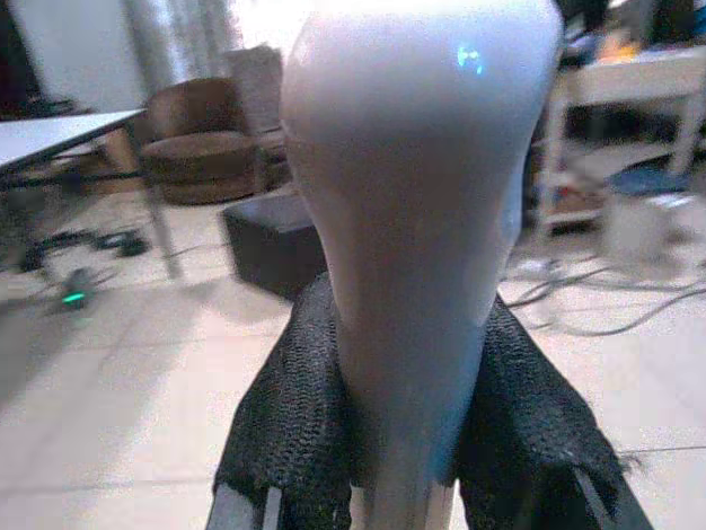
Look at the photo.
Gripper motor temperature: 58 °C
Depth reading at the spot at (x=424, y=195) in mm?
65
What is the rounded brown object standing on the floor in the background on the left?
It looks like an upholstered armchair.
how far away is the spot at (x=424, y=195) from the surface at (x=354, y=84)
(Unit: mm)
18
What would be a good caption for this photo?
A gripper holds a glossy, pale object with a rounded top above a tiled floor in a cluttered room.
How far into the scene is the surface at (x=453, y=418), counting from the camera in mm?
64
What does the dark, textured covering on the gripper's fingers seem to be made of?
Woven fabric or mesh
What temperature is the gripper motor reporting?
58 °C
